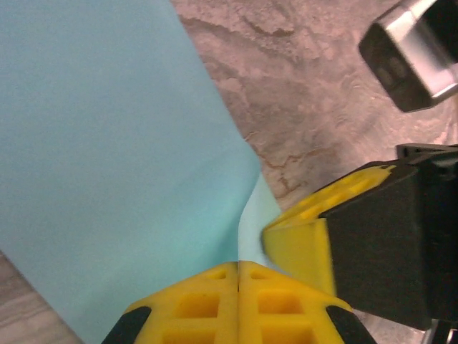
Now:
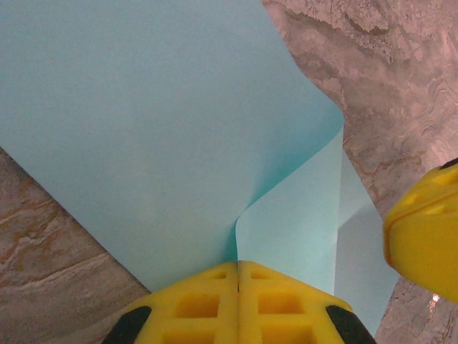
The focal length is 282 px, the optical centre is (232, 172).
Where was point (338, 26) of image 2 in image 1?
[237, 29]
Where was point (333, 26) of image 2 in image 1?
[231, 30]
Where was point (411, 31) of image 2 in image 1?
[320, 32]
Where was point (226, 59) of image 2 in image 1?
[107, 65]
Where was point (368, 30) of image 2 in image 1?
[271, 32]
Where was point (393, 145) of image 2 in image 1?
[303, 138]
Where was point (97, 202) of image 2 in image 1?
out of view
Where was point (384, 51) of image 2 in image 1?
[290, 51]
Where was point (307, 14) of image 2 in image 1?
[200, 19]
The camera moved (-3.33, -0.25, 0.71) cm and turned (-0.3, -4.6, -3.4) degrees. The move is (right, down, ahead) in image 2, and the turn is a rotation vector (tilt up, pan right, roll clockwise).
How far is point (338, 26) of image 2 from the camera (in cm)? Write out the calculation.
Same point in image 1: (237, 29)
Lens distortion: small
With the camera's turn undone = (237, 29) rotated by (0.3, 4.6, 3.4) degrees = (268, 28)
Disparity in x = 268 − 338 = -70 px
Pixels from centre = 268 − 232 = 36 px
Depth = (focal length × move right − pixels from centre × move ahead) ÷ disparity = (282 × (-3.33) − 36 × 0.71) ÷ (-70) = (-939.06 − 25.56) ÷ (-70) = -964.62 ÷ (-70) = 13.8 cm
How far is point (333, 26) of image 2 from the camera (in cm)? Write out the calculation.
Same point in image 1: (231, 30)
Lens distortion: small
With the camera's turn undone = (231, 30) rotated by (0.3, 4.6, 3.4) degrees = (262, 28)
Disparity in x = 262 − 333 = -71 px
Pixels from centre = 262 − 232 = 30 px
Depth = (focal length × move right − pixels from centre × move ahead) ÷ disparity = (282 × (-3.33) − 30 × 0.71) ÷ (-71) = (-939.06 − 21.3) ÷ (-71) = -960.36 ÷ (-71) = 13.5 cm
